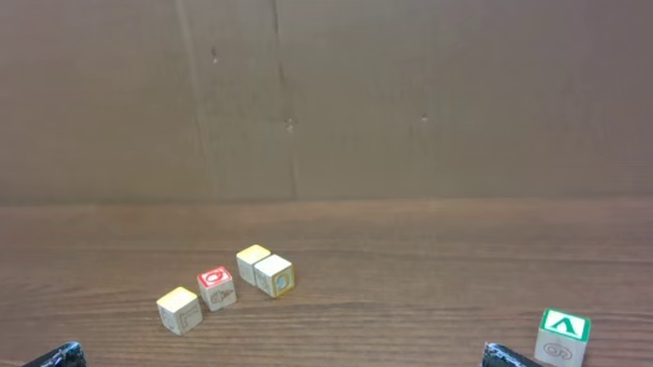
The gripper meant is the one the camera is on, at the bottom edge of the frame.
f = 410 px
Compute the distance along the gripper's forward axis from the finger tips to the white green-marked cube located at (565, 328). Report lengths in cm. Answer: 16 cm
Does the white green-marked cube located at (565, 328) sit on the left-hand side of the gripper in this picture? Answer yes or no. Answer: no
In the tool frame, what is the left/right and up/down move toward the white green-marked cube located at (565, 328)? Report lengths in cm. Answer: 20 cm right, 12 cm down
